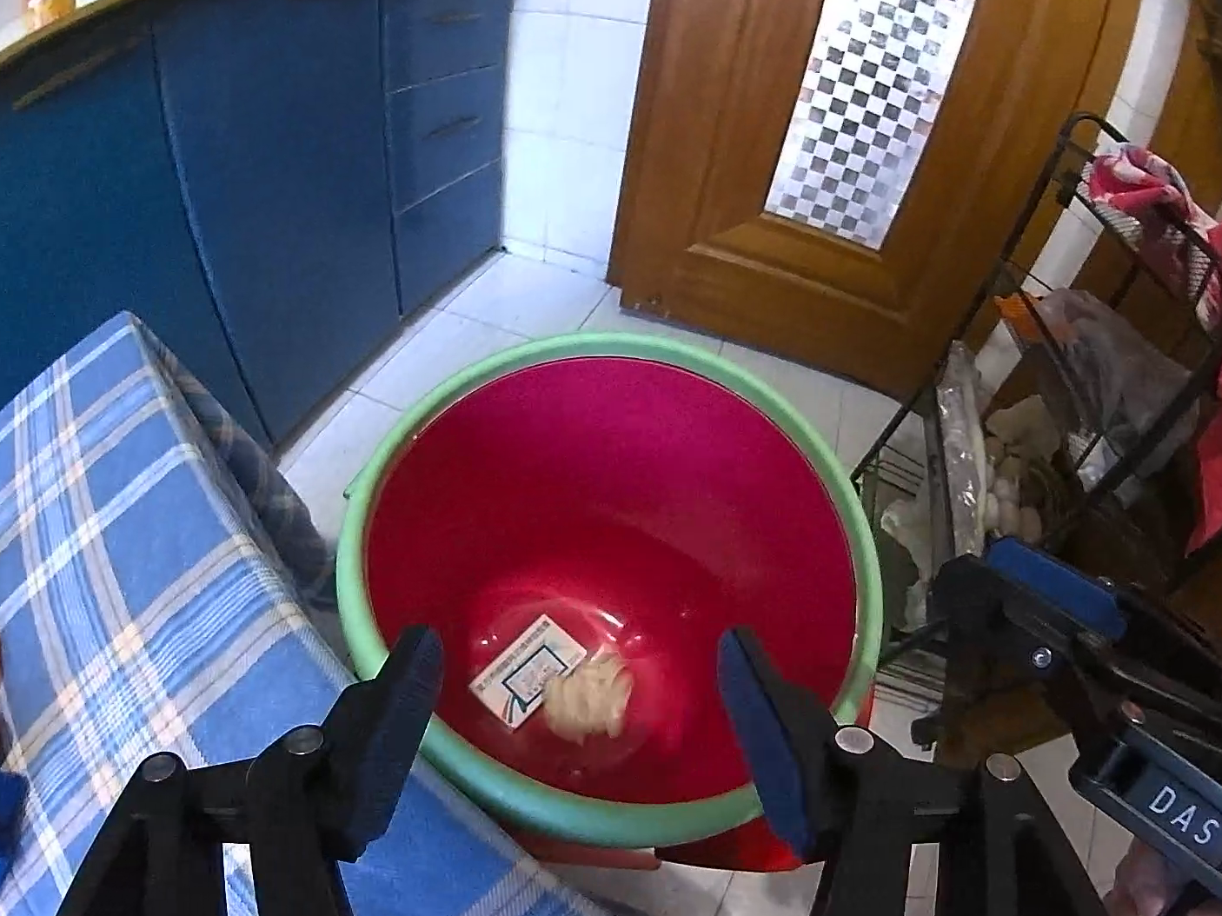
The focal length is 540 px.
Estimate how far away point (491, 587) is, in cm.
42.6
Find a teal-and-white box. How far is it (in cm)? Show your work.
Location: (527, 673)
Edge pixels: (506, 648), (543, 686)
Size in the image = sqrt((543 - 506)^2 + (686 - 648)^2) = 53 px
Physical size ≈ 4.1 cm
Distance from the camera = focal length * physical size / size in the image = 540 * 4.1 / 53 = 41.8 cm
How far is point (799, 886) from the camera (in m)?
0.534
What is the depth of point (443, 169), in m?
0.885
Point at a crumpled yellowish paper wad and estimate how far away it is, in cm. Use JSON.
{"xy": [590, 695], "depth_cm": 38.7}
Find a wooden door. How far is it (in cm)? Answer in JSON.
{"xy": [840, 117], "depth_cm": 68.3}
